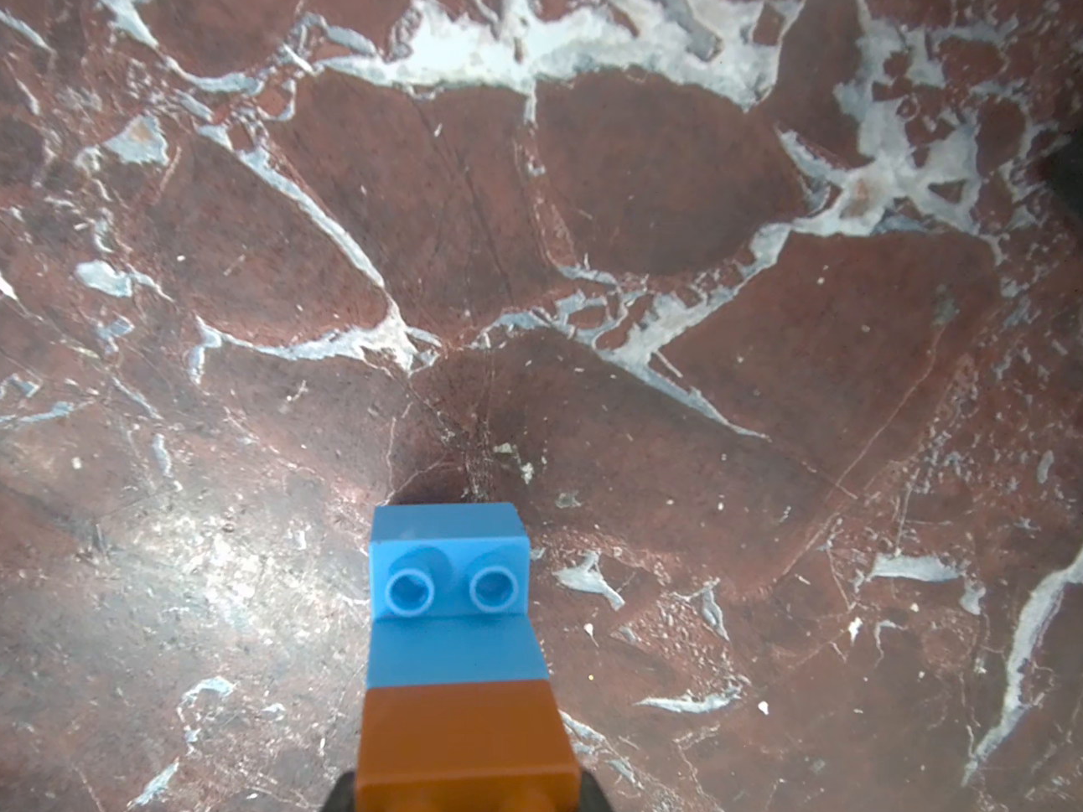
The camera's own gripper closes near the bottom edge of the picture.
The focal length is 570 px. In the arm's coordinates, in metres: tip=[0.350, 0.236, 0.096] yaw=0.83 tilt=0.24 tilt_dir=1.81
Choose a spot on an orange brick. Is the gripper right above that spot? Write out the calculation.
Orange brick: at (458, 727)
Spot straight below the gripper: (465, 799)
Offset right in the image ≈ -0.003 m
Offset up in the image ≈ 0.018 m
Image right, in the arm's axes = (cos(yaw), sin(yaw)) = (cos(0.83), sin(0.83)) = (0.675, 0.738)
Image up, in the arm's axes = (-sin(yaw), cos(yaw)) = (-0.738, 0.675)
Move = offset right · image right + offset up · image up = -0.003 · (0.675, 0.738) + 0.018 · (-0.738, 0.675) = (-0.015, 0.010) m
Target = tip + move = (0.350, 0.236) + (-0.015, 0.010) = (0.335, 0.246) m
Distance to move = √((-0.015)² + 0.010²) = 0.018 m
Lined up (within 0.02 m)? 0.018 < 0.02, so yes
